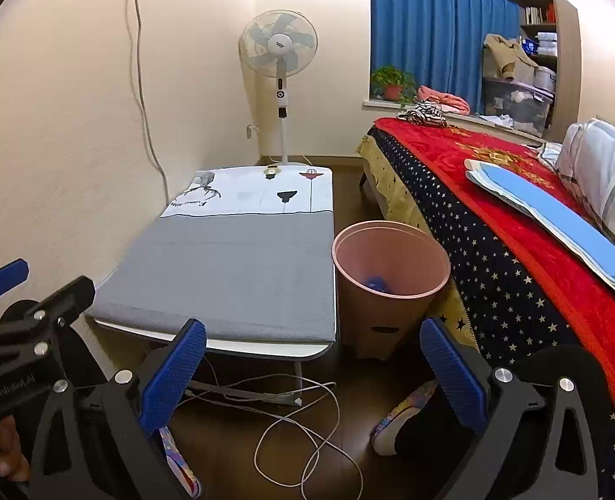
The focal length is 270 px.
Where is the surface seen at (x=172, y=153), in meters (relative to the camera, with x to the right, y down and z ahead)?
(-0.415, -0.294, 0.696)

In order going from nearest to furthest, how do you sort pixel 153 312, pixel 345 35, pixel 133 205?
pixel 153 312 < pixel 133 205 < pixel 345 35

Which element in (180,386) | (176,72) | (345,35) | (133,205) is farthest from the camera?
(345,35)

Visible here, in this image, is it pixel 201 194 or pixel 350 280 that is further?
pixel 201 194

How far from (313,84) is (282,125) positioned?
386 millimetres

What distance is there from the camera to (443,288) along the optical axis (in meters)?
0.470

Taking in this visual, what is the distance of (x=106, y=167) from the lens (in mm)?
422

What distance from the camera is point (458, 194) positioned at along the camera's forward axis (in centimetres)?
46.4

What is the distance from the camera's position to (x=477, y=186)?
466 mm

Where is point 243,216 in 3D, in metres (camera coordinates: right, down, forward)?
(-0.156, -0.081, 0.630)

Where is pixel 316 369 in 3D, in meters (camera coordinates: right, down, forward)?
(0.022, 0.302, 0.620)

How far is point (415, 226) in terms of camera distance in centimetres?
65.1

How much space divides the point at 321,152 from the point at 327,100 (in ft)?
1.288

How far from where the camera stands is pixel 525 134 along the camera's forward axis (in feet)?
4.990

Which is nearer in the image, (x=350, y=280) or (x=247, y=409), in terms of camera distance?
(x=350, y=280)

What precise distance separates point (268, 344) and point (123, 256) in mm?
421

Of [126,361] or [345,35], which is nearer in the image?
[126,361]

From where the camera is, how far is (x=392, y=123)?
1072 mm

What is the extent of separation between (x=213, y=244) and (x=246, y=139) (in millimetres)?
1162

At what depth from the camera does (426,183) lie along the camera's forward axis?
0.590m

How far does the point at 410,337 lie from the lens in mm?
576

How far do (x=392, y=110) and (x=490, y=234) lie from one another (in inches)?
63.75

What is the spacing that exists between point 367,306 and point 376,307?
0.019 metres
